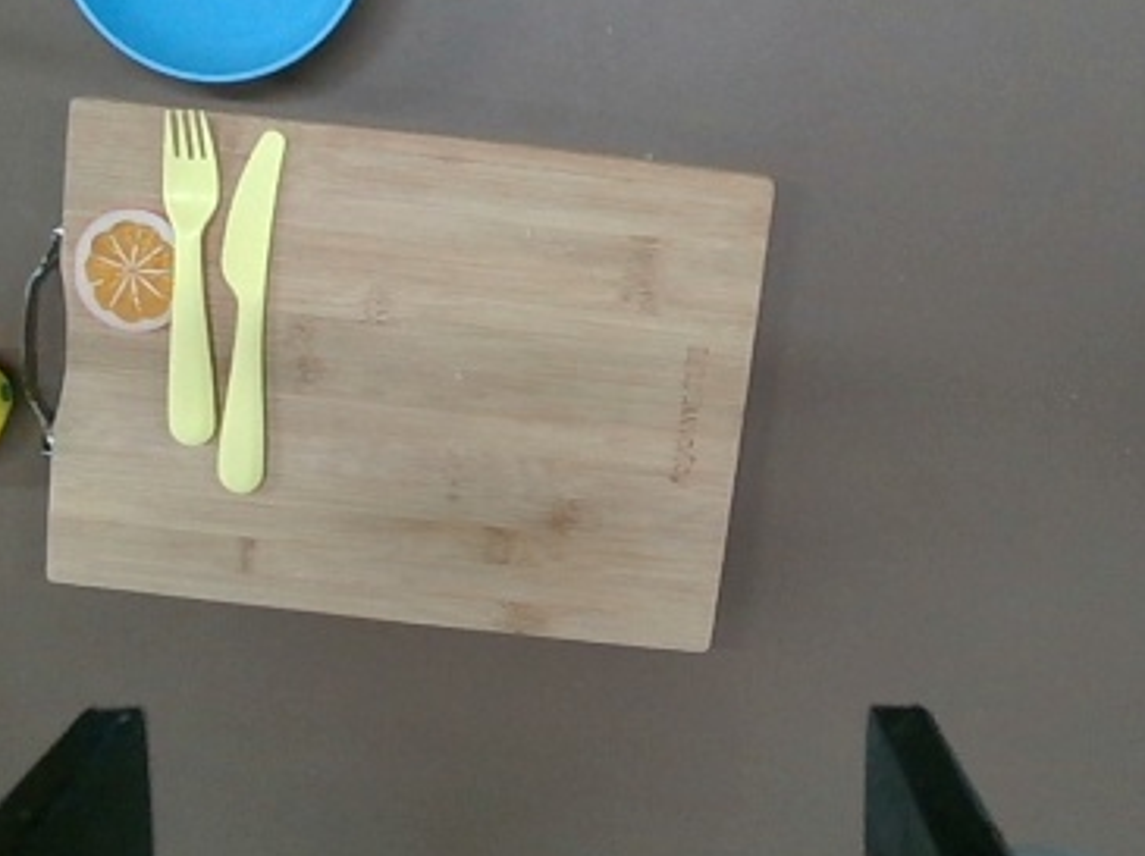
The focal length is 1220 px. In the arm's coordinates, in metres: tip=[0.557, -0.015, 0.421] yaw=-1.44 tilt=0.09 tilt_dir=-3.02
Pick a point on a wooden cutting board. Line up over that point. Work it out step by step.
Wooden cutting board: at (509, 346)
Going straight down, the gripper lands at: (566, 248)
Gap right in the image ≈ -0.028 m
Gap up in the image ≈ -0.046 m
Image right, in the arm's axes = (cos(yaw), sin(yaw)) = (cos(-1.44), sin(-1.44)) = (0.130, -0.991)
Image up, in the arm's axes = (-sin(yaw), cos(yaw)) = (0.991, 0.130)
Move = gap right * image right + gap up * image up = -0.028 * (0.130, -0.991) + (-0.046) * (0.991, 0.130) = (-0.049, 0.022) m
Goal = tip + move = (0.557, -0.015) + (-0.049, 0.022) = (0.508, 0.007) m
Length of the move = sqrt((-0.049)^2 + 0.022^2) = 0.054 m
Lined up already (within 0.02 m)? 0.054 >= 0.02, so no
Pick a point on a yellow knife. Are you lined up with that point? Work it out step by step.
Yellow knife: at (246, 246)
Going straight down, the gripper lands at: (566, 248)
Gap right in the image ≈ -0.149 m
Gap up in the image ≈ 0.004 m
Image right, in the arm's axes = (cos(yaw), sin(yaw)) = (cos(-1.44), sin(-1.44)) = (0.130, -0.991)
Image up, in the arm's axes = (-sin(yaw), cos(yaw)) = (0.991, 0.130)
Move = gap right * image right + gap up * image up = -0.149 * (0.130, -0.991) + 0.004 * (0.991, 0.130) = (-0.015, 0.148) m
Goal = tip + move = (0.557, -0.015) + (-0.015, 0.148) = (0.542, 0.133) m
Length of the move = sqrt((-0.015)^2 + 0.148^2) = 0.149 m
Lined up (within 0.02 m)? 0.149 >= 0.02, so no
